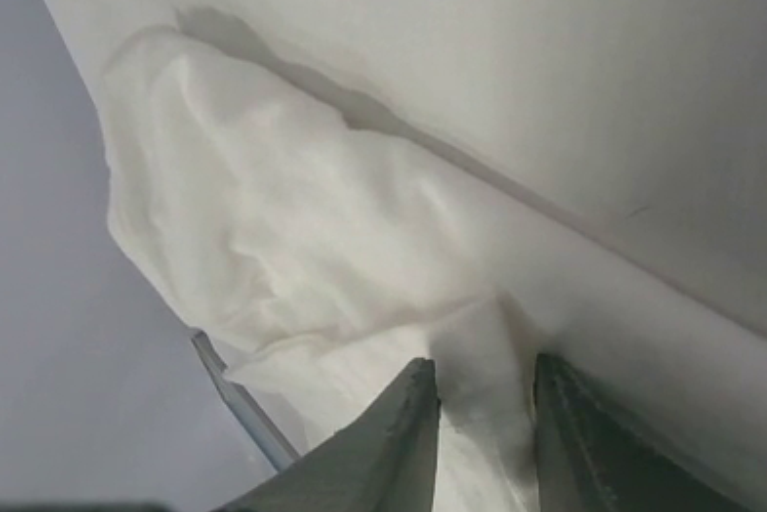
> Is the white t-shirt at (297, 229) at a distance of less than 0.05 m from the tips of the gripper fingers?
no
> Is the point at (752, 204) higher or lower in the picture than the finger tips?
higher
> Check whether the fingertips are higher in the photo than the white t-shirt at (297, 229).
no
